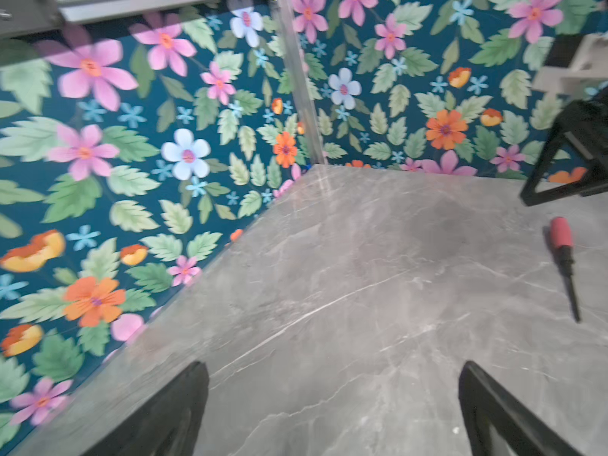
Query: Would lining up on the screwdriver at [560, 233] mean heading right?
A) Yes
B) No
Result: A
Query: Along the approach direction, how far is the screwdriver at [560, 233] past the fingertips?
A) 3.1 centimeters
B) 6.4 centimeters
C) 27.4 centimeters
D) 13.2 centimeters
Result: C
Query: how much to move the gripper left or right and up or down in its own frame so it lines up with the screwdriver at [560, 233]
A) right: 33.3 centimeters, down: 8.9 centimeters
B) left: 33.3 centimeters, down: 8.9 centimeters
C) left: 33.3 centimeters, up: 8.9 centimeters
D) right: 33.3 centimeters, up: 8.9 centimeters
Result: A
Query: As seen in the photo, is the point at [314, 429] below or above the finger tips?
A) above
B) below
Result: B
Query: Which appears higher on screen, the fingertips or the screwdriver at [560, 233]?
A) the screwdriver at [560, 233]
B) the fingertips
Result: A
